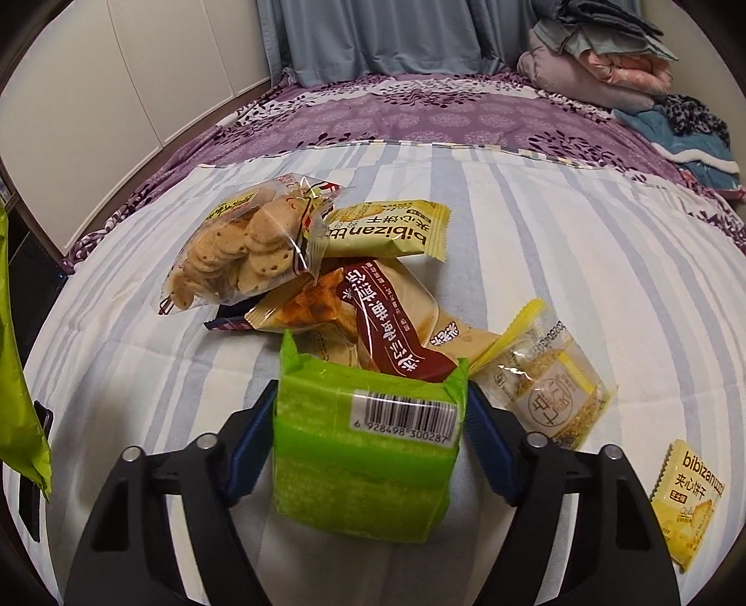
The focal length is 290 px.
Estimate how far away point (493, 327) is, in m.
0.138
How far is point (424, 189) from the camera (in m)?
0.243
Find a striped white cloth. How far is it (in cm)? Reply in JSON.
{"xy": [560, 224], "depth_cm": 18.8}
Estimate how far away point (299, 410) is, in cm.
8.0
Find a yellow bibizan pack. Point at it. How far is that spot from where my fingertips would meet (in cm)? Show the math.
Where the fingertips would meet: pixel (374, 386), depth ≈ 12.9 cm
Yellow bibizan pack: pixel (386, 229), depth ≈ 12.3 cm
Forward = object depth - fingertip depth = 12.3 - 12.9 = -0.6 cm
Right of the fingertips ≈ 0.5 cm
Down from the fingertips ≈ -7.1 cm
Distance = √(forward² + right² + down²) = √((-0.6)² + 0.5² + (-7.1)²) = 7.1 cm
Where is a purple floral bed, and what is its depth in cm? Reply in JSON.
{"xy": [396, 111], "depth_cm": 60.5}
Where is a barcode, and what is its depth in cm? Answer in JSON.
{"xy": [405, 416], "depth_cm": 7.6}
